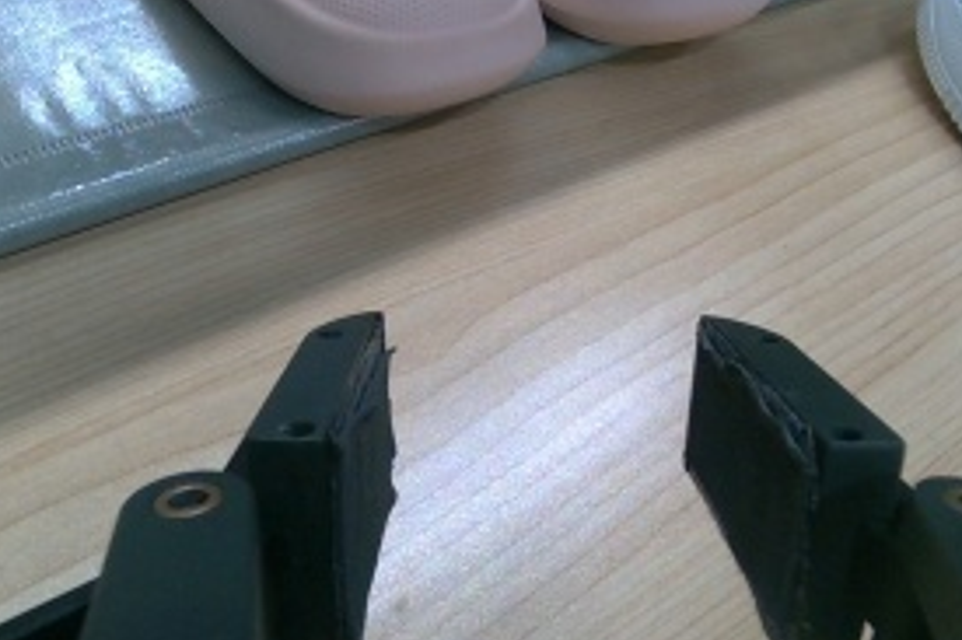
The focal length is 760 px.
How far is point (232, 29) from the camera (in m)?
0.21
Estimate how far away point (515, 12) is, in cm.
21.5
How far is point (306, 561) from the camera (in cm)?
8.1
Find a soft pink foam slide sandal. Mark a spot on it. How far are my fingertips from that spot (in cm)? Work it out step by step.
Where the fingertips would meet: pixel (561, 402), depth: about 11.2 cm
Soft pink foam slide sandal: pixel (372, 40), depth: about 19.6 cm
Forward = object depth - fingertip depth = 19.6 - 11.2 = 8.4 cm
Right of the fingertips: about -4.1 cm
Down from the fingertips: about -9.2 cm
Straight-line distance = sqrt(forward^2 + right^2 + down^2) = sqrt(8.4^2 + (-4.1)^2 + (-9.2)^2) = 13.1 cm
